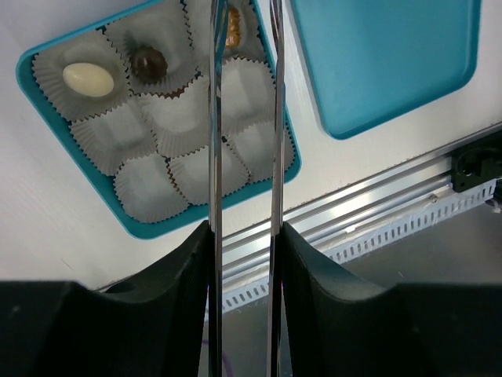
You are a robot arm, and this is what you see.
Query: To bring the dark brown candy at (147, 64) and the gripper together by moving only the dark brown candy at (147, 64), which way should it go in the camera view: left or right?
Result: right
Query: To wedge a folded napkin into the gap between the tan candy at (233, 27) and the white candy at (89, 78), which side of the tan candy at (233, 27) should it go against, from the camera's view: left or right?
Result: left
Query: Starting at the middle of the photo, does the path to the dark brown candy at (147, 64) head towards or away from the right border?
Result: away from
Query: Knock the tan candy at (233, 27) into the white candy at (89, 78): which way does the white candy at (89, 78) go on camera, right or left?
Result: left
